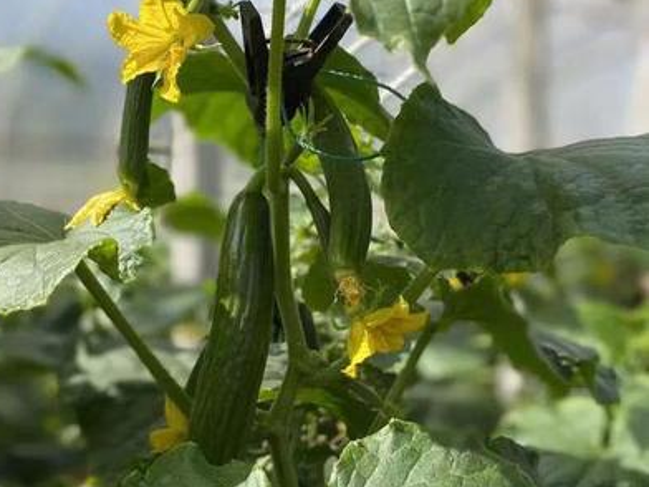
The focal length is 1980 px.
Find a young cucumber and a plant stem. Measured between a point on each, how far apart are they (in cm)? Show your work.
Young cucumber: pixel (235, 333), depth ≈ 93.9 cm
Plant stem: pixel (283, 274), depth ≈ 94.5 cm
Difference in the image plane ≈ 3.6 cm
Depth difference = 94.5 - 93.9 = 0.6 cm
Distance = √(difference in the image plane² + depth difference²) = √(3.6² + 0.6²) = 3.6 cm
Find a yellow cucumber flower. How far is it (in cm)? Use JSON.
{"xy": [159, 37], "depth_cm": 90.2}
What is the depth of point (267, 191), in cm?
94.6
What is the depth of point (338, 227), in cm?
92.9
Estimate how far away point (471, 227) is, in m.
0.849
